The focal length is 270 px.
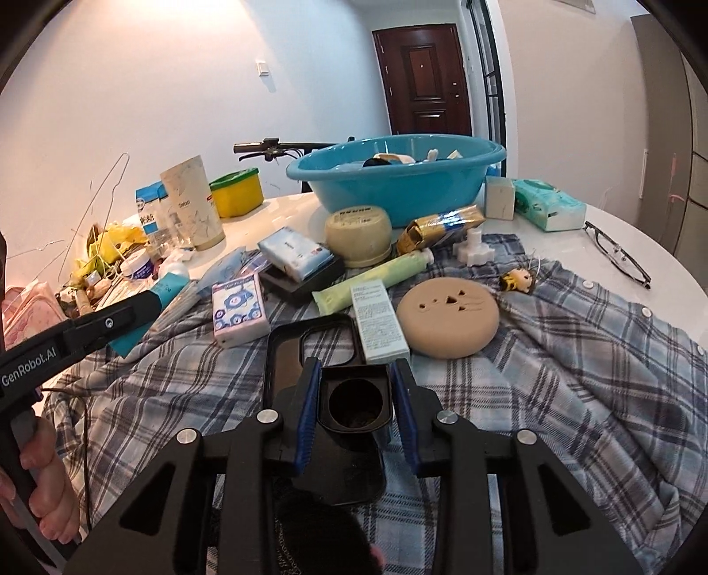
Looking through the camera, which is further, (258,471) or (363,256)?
(363,256)

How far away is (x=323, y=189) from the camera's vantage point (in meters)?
0.335

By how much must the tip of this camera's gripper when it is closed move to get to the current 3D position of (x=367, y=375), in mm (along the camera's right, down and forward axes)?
(5, -2, -15)

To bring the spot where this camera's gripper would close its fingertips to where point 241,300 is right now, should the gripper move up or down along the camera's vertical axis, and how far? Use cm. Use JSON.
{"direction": "up", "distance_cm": 3.2}

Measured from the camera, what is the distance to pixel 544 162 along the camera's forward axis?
1.086 meters

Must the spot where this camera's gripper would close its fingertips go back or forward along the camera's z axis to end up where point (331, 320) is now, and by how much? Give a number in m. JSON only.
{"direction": "forward", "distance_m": 0.097}

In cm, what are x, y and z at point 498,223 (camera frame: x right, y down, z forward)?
(20.2, -10.0, 32.9)

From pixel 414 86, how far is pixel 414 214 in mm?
3981

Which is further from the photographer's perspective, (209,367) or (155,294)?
(209,367)

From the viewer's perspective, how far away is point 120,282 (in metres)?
0.420

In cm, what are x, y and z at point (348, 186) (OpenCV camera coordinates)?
(-0.4, -12.7, 29.9)

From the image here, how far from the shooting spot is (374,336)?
0.573 ft

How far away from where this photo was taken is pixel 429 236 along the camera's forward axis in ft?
0.776

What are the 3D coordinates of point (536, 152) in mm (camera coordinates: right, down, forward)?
(997, -776, 1070)

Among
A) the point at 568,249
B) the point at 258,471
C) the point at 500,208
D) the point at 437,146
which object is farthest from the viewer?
the point at 437,146

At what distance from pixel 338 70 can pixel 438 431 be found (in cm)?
264.5

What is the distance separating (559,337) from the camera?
0.160m

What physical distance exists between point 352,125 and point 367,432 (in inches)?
102.42

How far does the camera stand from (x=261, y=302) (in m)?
0.236

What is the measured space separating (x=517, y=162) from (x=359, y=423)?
5.204 ft

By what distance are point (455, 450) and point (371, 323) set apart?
0.418ft

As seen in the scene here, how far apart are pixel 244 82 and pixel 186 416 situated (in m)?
1.394

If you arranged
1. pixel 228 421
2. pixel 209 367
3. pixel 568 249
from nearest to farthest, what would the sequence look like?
pixel 228 421
pixel 209 367
pixel 568 249

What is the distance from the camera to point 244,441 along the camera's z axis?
65 mm

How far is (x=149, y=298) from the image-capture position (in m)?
0.130

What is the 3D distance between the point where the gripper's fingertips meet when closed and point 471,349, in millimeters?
90

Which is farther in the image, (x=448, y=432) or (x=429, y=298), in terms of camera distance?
(x=429, y=298)
